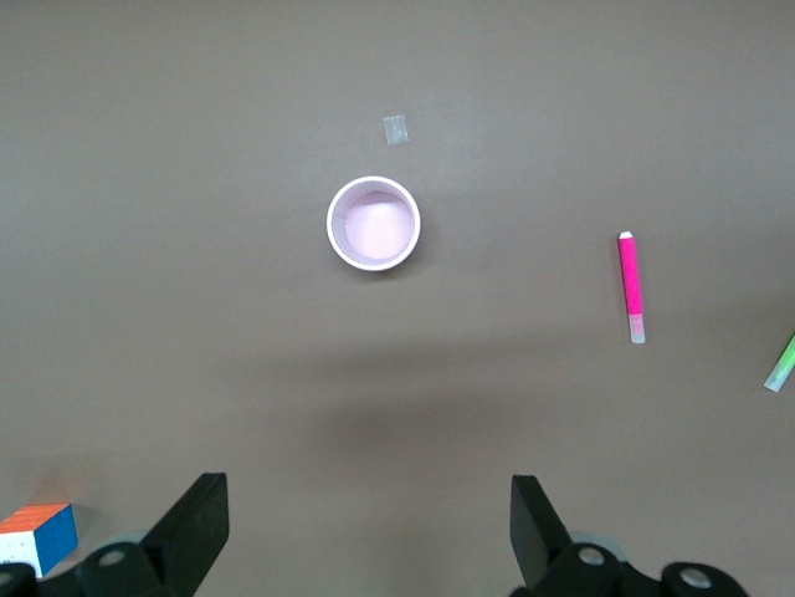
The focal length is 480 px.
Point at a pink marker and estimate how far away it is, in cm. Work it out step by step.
Pixel: (634, 297)
Edges: (625, 231), (639, 342)
Size in the image = √((639 − 625)² + (342 − 231)²) = 112 px
Physical size ≈ 13.4 cm
Depth = focal length × physical size / size in the image = 480 × 13.4 / 112 = 57.4 cm
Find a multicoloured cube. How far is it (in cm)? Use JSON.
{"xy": [37, 535], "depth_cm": 56.1}
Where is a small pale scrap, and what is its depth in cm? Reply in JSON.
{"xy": [395, 129], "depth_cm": 54.3}
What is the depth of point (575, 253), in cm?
56.0
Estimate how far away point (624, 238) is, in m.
0.55
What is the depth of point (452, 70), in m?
0.53
